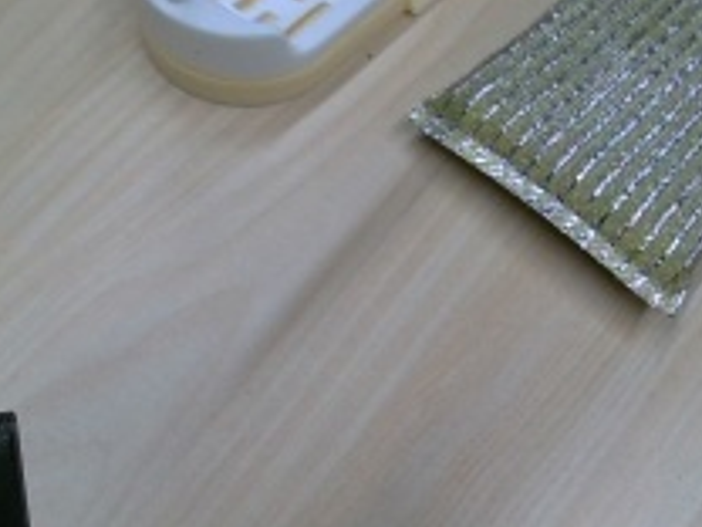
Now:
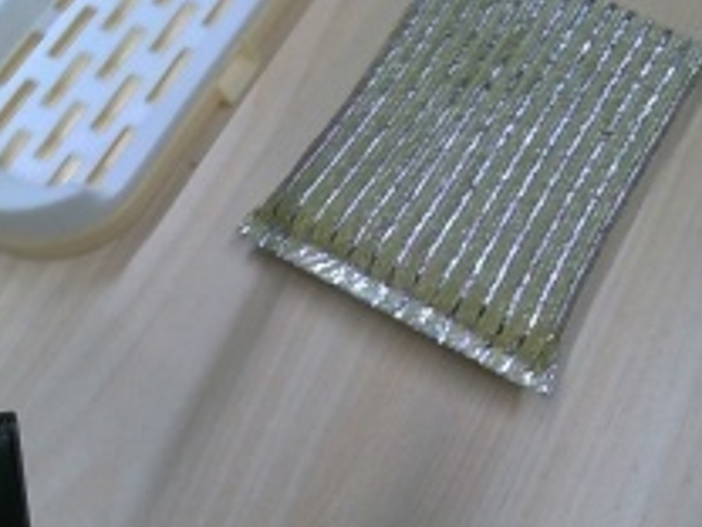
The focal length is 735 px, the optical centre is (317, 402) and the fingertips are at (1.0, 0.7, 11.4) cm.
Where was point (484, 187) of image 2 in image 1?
[647, 121]
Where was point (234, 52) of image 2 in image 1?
out of view
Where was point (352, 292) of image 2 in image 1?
[508, 186]
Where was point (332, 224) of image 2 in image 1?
[501, 122]
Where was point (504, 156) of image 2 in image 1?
[669, 100]
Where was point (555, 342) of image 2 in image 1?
[689, 270]
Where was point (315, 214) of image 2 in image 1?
[486, 111]
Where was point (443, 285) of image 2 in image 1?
[596, 195]
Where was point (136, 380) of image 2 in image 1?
[283, 224]
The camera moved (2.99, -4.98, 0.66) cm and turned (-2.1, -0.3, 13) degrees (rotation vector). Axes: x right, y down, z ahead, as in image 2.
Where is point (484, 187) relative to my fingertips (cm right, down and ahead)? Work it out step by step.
Same point in image 1: (647, 121)
Lens distortion: small
With the camera's turn undone = (647, 121) rotated by (2.1, 0.3, -13) degrees = (581, 20)
Shift in y = 20 − 187 = -167 px
Pixels from centre = 20 − 402 = -382 px
Depth = (focal length × move down − pixels from centre × move ahead) / shift = (735 × (-4.98) − (-382) × 0.66) / (-167) = (-3660.3 − (-252.12)) / (-167) = -3408.18 / (-167) = 20.4 cm
Right of the camera = (x − centre x) × depth / focal length = (484 − 317) × 20.4 / 735 = 4.6 cm
Down from the camera = (y − centre y) × depth / focal length = (187 − 402) × 20.4 / 735 = -6.0 cm
Offset = (right, down, depth) − fingertips = (4.6, -6.0, 20.4) − (1.0, 0.7, 11.4) = (3.6, -6.7, 9.0) cm
Would the fingertips close on that exact spot? no
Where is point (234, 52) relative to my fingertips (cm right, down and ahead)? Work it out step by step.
Same point in image 1: out of view, so can't triangulate
Estimated depth ≈ 22.3 cm
Right of the camera = (x − centre x) × depth / focal length = (234 − 317) × 22.3 / 735 = -2.5 cm
Down from the camera = (y − centre y) × depth / focal length = (52 − 402) × 22.3 / 735 = -10.6 cm
Offset = (right, down, depth) − fingertips = (-2.5, -10.6, 22.3) − (1.0, 0.7, 11.4) = (-3.5, -11.3, 10.9) cm
Would the fingertips close on that exact spot? no
